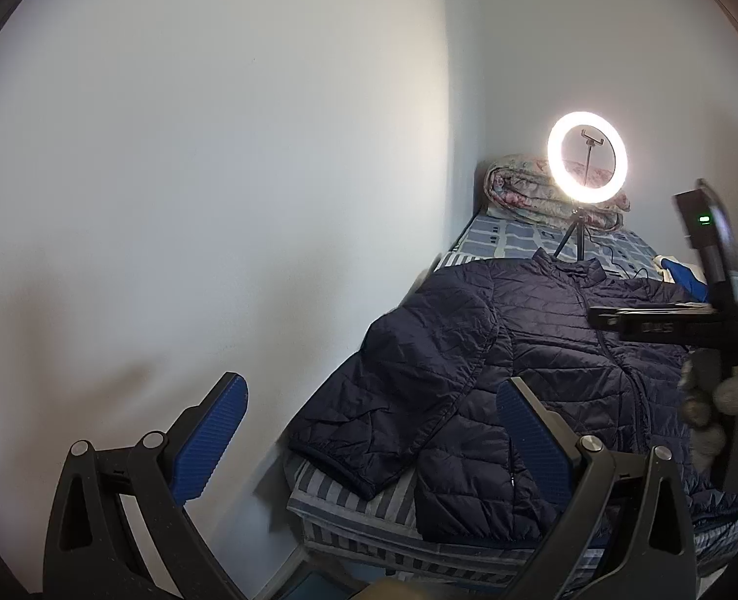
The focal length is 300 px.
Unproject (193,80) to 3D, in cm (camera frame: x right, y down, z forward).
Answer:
(-10.7, -13.2, 12.2)

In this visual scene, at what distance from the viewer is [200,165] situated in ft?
0.514

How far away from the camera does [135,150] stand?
108mm

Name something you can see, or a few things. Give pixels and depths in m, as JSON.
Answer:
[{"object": "dark navy quilted puffer jacket", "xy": [525, 355], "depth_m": 0.412}, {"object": "white wall", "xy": [221, 203], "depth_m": 0.183}, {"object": "tripod", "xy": [587, 160], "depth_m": 0.634}]

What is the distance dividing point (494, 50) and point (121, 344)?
208.0 centimetres

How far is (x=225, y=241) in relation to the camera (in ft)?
0.640

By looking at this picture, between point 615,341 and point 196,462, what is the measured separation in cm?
63.0

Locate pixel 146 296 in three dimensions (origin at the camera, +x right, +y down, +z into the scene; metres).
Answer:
(-0.130, -0.001, 0.142)

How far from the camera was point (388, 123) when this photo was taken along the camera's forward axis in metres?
0.387

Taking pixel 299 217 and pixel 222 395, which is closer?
pixel 222 395

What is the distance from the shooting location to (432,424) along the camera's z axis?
1.051ft

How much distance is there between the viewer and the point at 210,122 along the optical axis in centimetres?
15.1

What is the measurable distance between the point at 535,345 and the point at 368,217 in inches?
12.72

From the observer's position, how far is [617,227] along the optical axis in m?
1.018

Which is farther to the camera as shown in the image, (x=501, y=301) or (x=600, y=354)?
(x=501, y=301)

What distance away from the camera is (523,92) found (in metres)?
1.285

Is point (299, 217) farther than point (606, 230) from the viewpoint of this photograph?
No

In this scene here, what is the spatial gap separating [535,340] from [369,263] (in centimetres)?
29.1
